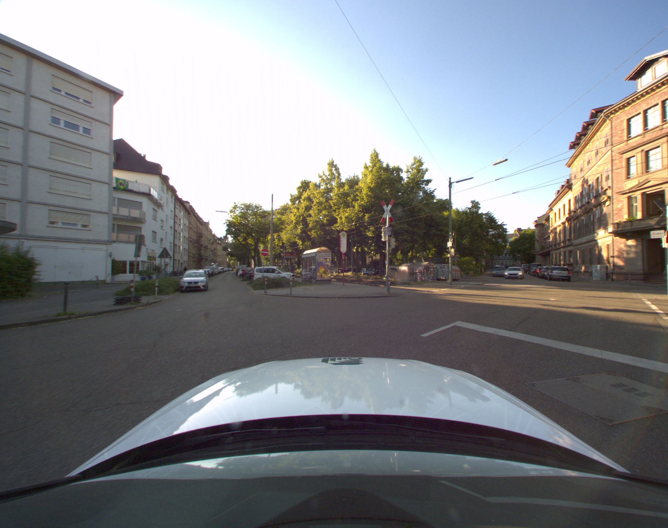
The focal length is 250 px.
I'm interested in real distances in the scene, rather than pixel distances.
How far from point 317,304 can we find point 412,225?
20566mm

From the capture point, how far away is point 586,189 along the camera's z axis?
1258 inches

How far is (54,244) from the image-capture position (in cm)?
2165

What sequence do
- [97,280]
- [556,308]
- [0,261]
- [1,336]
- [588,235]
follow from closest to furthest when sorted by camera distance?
[1,336]
[556,308]
[0,261]
[97,280]
[588,235]

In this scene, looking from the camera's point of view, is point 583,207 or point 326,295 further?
point 583,207

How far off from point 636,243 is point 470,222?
23609 millimetres

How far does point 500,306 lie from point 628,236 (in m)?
26.1

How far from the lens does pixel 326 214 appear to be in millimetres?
36741

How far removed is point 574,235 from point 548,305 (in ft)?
130

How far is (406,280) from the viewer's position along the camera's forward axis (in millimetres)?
23814

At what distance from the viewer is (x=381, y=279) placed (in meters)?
29.1

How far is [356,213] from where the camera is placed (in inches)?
1048

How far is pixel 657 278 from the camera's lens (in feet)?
70.4

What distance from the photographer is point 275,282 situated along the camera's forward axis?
1822 centimetres

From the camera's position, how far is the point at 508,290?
1503cm

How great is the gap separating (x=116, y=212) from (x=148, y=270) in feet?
23.5

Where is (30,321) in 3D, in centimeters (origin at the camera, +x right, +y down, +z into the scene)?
(-839, 157, 680)

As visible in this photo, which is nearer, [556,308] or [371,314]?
[371,314]

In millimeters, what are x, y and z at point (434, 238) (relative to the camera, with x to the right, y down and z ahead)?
(12850, -3193, 33497)

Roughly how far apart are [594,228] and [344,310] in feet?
121

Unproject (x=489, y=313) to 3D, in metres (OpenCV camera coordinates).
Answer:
(4.56, 1.52, 7.56)

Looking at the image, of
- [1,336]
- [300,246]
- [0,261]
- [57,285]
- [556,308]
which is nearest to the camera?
[1,336]

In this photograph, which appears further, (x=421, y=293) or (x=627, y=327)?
(x=421, y=293)
